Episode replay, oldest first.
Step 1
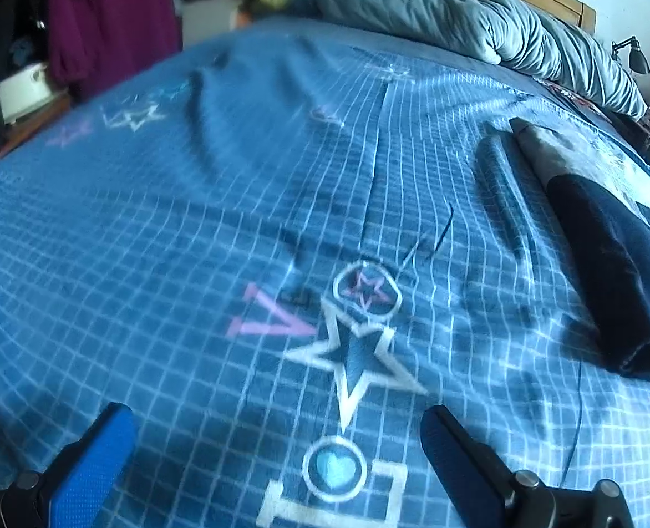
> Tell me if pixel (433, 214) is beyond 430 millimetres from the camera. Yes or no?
No.
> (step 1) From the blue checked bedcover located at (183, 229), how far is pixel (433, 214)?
The blue checked bedcover located at (183, 229) and pixel (433, 214) sit about 170 millimetres from each other.
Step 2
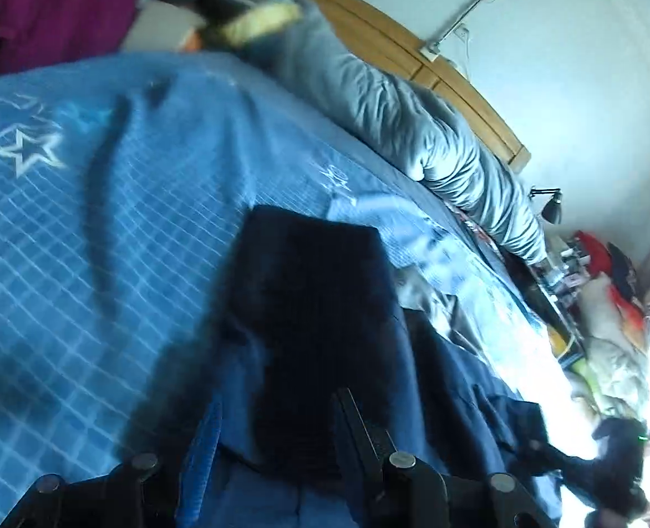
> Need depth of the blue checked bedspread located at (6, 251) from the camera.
From where the picture was taken, the blue checked bedspread located at (6, 251) is about 116 millimetres away.
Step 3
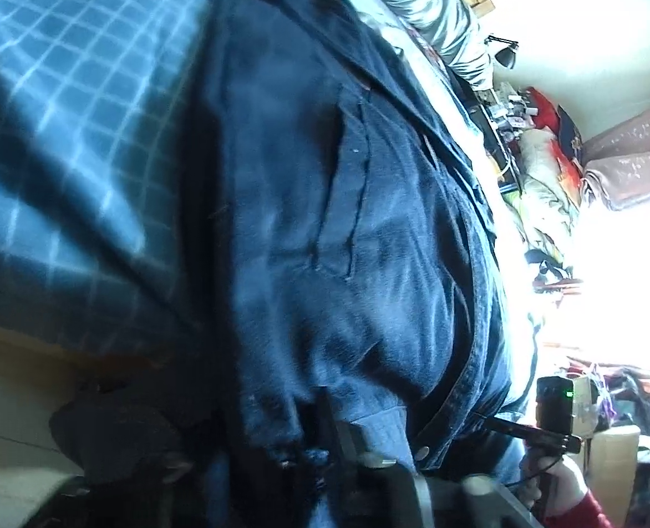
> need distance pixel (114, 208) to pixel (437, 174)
From pixel (114, 208) to pixel (437, 174) it is 310 millimetres.
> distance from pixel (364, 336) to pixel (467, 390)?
The direct distance between pixel (364, 336) and pixel (467, 390) works out to 180 millimetres.
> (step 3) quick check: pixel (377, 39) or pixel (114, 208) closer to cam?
Of pixel (377, 39) and pixel (114, 208), nearest the camera position is pixel (114, 208).
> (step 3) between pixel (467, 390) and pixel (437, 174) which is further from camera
Given pixel (467, 390) and pixel (437, 174), the farther one from the lens is pixel (437, 174).
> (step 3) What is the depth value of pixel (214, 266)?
Pixel (214, 266) has a depth from the camera of 101 millimetres.
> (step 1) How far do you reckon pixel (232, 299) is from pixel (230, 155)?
The distance of pixel (232, 299) from pixel (230, 155) is about 144 millimetres.
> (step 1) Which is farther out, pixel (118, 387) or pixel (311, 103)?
Of pixel (118, 387) and pixel (311, 103), the one farther from the camera is pixel (311, 103).
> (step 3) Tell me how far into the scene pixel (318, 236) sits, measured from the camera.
The camera sees pixel (318, 236) at a depth of 162 millimetres.
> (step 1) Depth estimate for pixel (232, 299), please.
The picture puts pixel (232, 299) at a depth of 165 millimetres.
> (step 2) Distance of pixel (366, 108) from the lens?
Measured from the camera, pixel (366, 108) is 1020 millimetres away.
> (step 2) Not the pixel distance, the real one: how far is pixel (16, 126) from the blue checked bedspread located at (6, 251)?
Measured in 3D, the distance from pixel (16, 126) to the blue checked bedspread located at (6, 251) is 146 millimetres.
